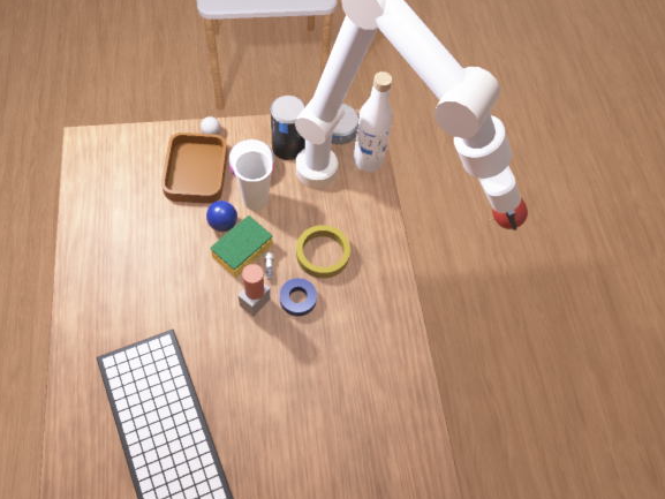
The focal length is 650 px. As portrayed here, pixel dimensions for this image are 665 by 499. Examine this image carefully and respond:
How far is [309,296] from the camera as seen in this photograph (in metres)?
1.139

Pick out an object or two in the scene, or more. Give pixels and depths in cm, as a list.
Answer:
- ball [221,216]: 116.5 cm
- tray [195,167]: 127.1 cm
- cup [254,169]: 120.4 cm

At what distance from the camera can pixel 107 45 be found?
2543 mm

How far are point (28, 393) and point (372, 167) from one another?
127.7cm

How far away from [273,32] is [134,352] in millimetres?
1870

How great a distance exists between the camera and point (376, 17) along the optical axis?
2.792 ft

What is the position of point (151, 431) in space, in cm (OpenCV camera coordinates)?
(-28.1, 28.3, 101.7)

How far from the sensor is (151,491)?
0.976 m

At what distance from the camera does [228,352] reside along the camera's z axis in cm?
110.3

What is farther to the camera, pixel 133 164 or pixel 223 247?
pixel 133 164

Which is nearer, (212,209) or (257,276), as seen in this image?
(257,276)

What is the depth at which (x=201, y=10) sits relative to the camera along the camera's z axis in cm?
202.9

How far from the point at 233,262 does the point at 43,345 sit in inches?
43.76

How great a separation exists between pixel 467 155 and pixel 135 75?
1919 millimetres

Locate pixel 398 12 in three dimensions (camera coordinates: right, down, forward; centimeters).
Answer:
(8.4, -30.4, 83.6)

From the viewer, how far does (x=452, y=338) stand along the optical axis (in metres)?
2.056

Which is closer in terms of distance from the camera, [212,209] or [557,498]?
[212,209]

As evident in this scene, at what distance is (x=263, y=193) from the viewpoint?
1.183 m
